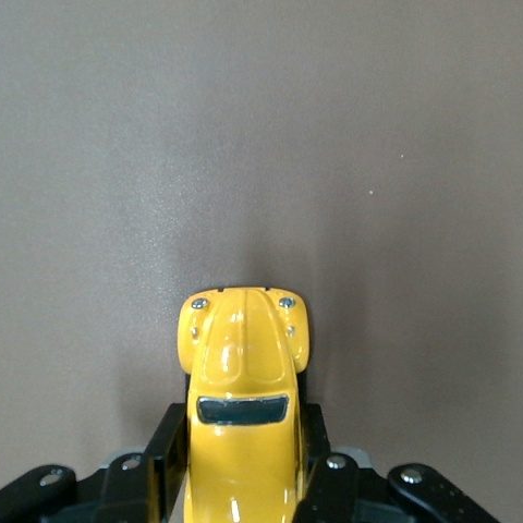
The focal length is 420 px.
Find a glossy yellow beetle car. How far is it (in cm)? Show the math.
Location: (241, 335)
Endpoints: (187, 405), (299, 405)
Apparent size = 299 − 187 = 112 px
Real size ≈ 3.7 cm
Depth = focal length × real size / apparent size = 420 × 3.7 / 112 = 13.9 cm
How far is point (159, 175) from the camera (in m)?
0.161
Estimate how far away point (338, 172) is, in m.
0.163
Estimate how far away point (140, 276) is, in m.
0.161
